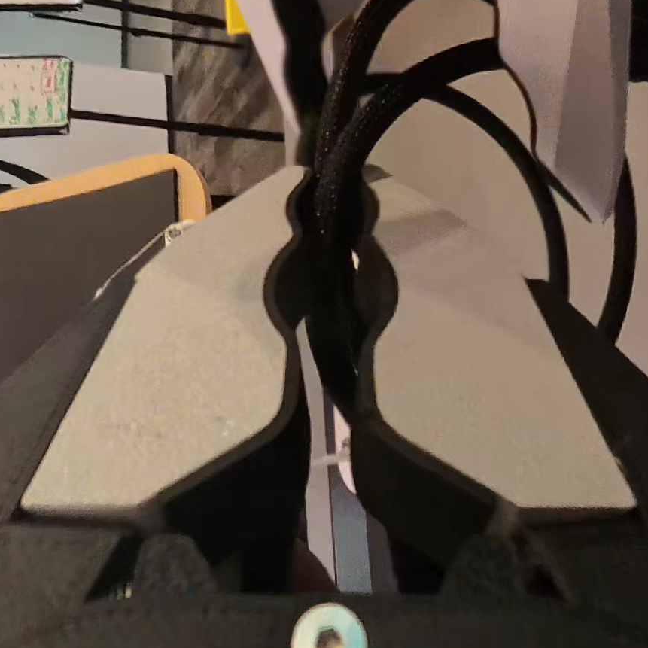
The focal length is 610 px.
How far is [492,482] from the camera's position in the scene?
0.069 m

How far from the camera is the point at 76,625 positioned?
0.056m

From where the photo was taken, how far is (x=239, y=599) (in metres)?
0.057

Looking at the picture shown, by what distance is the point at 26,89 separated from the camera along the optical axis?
1.416 meters

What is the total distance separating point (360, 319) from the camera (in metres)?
0.117

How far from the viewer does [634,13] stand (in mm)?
134

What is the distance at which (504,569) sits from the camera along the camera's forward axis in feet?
0.203

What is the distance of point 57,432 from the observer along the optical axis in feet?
0.243

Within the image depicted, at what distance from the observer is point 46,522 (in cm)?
6.7
